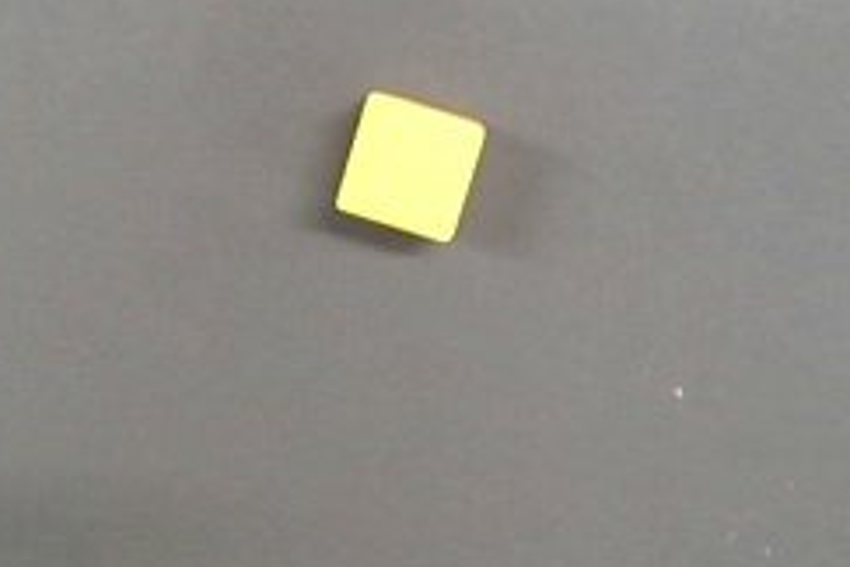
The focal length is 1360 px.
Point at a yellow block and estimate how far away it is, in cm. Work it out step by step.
Pixel: (411, 159)
Edges: (351, 148), (471, 185)
Size in the image = √((471 − 351)² + (185 − 148)²) = 126 px
Actual size ≈ 5.1 cm
Distance = focal length × actual size / size in the image = 1360 × 5.1 / 126 = 55.0 cm
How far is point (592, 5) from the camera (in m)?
0.587
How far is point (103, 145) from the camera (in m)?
0.606
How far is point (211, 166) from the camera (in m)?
0.606
